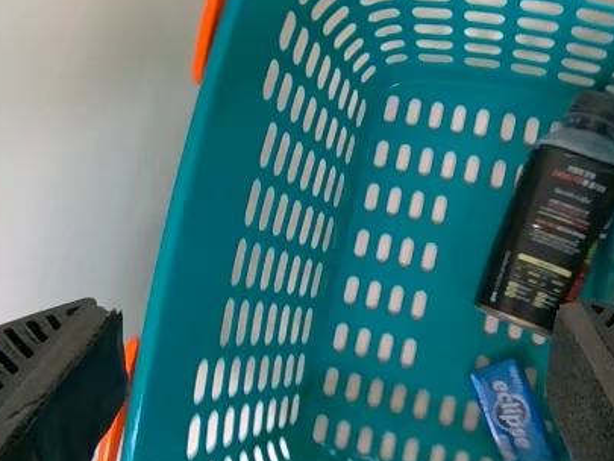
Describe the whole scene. A teal plastic basket with rows of slots sits on a pale surface, with bits of orange showing beyond its side. Inside, toward the right, are a dark bottle and a small blue packet. Dark gripper fingers reach in from the lower left and right edges.
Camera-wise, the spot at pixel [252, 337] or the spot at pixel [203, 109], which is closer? The spot at pixel [203, 109] is nearer the lens.
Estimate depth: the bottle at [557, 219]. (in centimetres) 36.1 centimeters.
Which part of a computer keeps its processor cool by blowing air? The fan
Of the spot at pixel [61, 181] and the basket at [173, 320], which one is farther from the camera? It would be the spot at pixel [61, 181].
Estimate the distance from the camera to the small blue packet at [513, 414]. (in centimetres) Maybe 39.2 centimeters.
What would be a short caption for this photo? Groceries in a teal basket
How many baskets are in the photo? Just one
